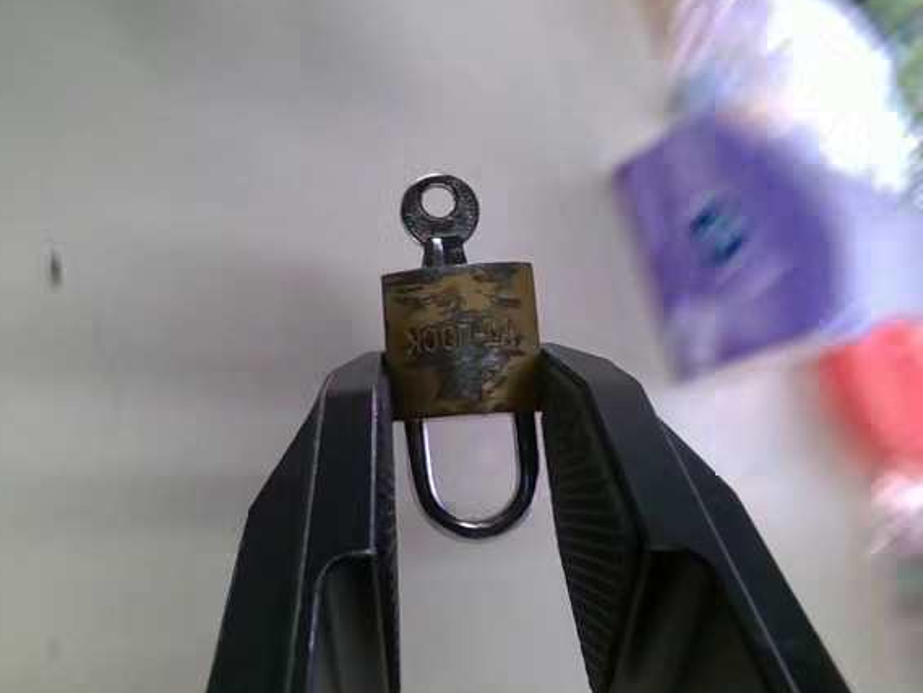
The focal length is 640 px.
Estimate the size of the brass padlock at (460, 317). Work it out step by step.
Real size ~ 6.0 cm
Edge pixels: (455, 178), (469, 538)
Size in the image = sqrt((469 - 455)**2 + (538 - 178)**2) = 360 px
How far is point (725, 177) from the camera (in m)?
0.267
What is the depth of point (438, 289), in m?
0.097
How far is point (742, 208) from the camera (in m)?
0.263
